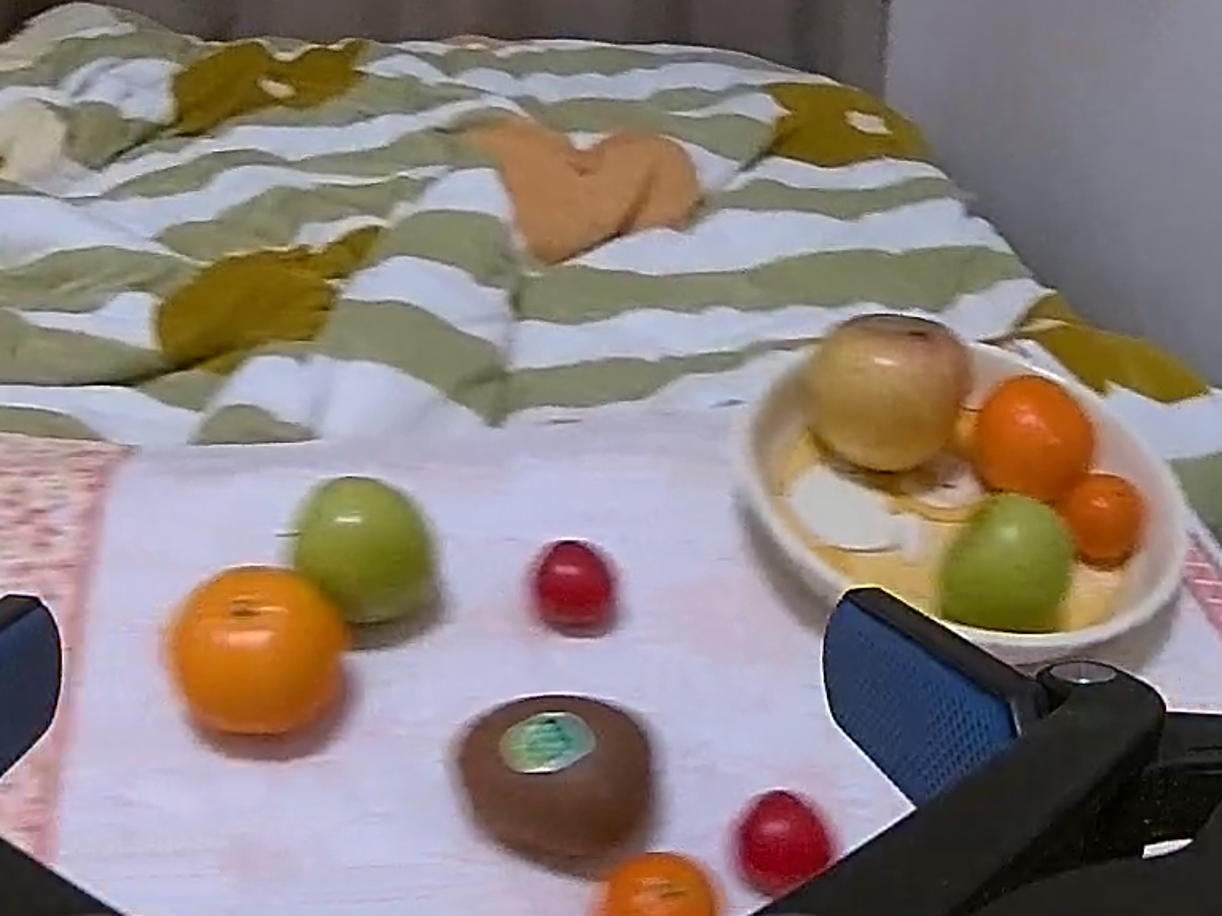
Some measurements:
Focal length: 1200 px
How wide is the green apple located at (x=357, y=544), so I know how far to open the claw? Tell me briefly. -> The green apple located at (x=357, y=544) measures 1.9 in across.
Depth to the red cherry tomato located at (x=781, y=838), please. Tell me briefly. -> In camera coordinates, the red cherry tomato located at (x=781, y=838) has a depth of 12.9 in.
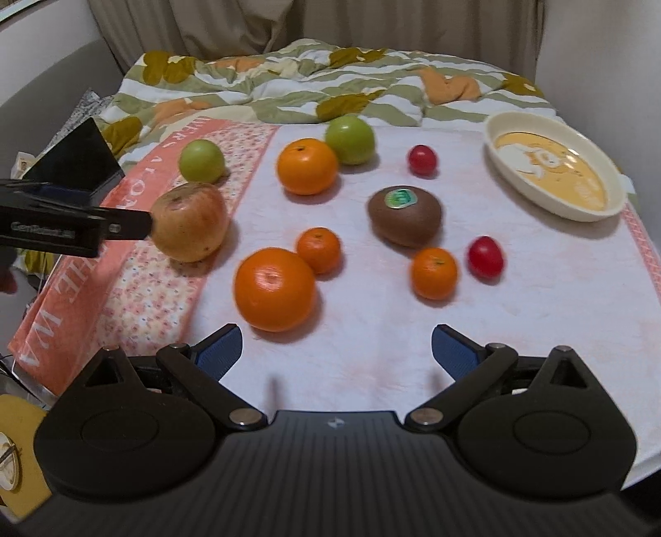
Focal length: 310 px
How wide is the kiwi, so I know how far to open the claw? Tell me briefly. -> The kiwi measures 2.4 in across.
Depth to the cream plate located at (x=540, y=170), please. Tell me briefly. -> In camera coordinates, the cream plate located at (x=540, y=170) has a depth of 11.8 in.
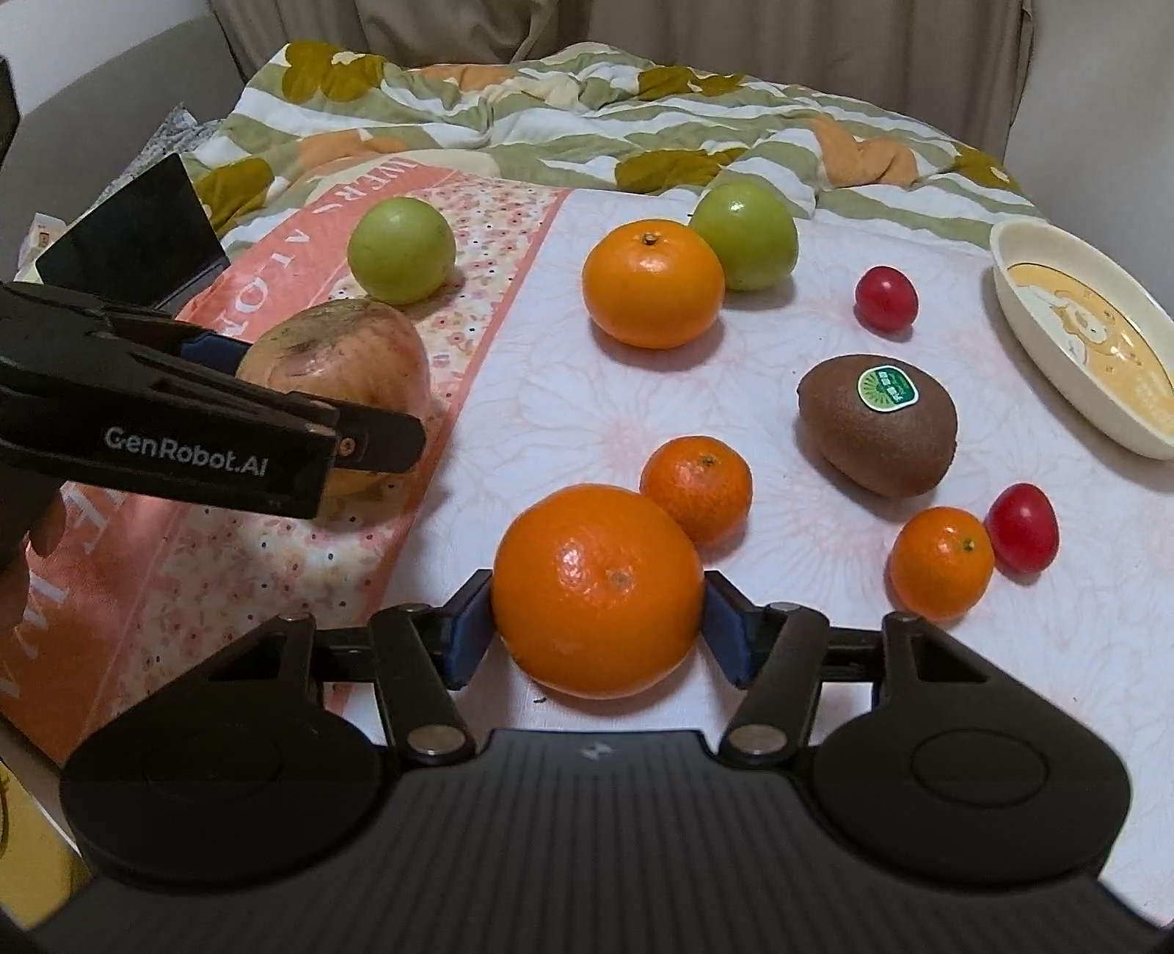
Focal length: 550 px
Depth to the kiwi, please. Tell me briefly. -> In camera coordinates, the kiwi has a depth of 6.4 in.
